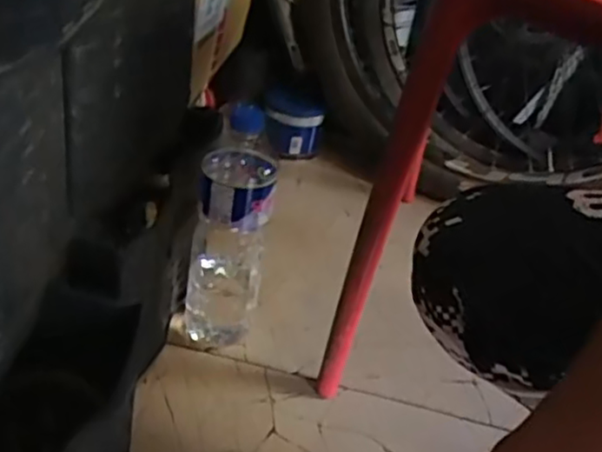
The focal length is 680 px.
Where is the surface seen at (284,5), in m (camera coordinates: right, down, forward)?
(-0.028, -0.352, 1.083)

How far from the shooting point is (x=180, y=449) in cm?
63.6

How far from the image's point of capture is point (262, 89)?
1235 millimetres

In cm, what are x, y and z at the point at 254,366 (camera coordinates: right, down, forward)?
(-5.2, 15.4, 74.0)

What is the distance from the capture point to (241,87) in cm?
116.2

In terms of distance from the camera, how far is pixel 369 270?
0.643 meters

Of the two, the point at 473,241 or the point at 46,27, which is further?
the point at 473,241

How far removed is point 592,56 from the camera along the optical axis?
3.953ft

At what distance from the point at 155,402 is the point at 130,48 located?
0.349 meters

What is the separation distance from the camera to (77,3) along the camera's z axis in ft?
1.076

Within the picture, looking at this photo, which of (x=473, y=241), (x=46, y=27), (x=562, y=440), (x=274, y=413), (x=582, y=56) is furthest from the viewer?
(x=582, y=56)

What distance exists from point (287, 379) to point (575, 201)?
370mm

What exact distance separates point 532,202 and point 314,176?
2.047 feet

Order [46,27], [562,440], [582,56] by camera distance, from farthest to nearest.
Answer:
[582,56] > [562,440] > [46,27]

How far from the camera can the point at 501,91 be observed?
46.60 inches

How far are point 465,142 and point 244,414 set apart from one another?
652 mm

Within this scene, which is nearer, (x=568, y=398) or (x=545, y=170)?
(x=568, y=398)

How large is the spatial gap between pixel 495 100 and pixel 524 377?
80.0 centimetres

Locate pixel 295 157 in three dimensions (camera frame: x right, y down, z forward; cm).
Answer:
(-1.0, -11.6, 115.3)

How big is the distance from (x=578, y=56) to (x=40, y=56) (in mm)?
1106

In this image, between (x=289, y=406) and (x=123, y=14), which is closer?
(x=123, y=14)

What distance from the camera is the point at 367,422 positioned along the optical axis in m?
0.713

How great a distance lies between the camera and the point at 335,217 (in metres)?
1.015
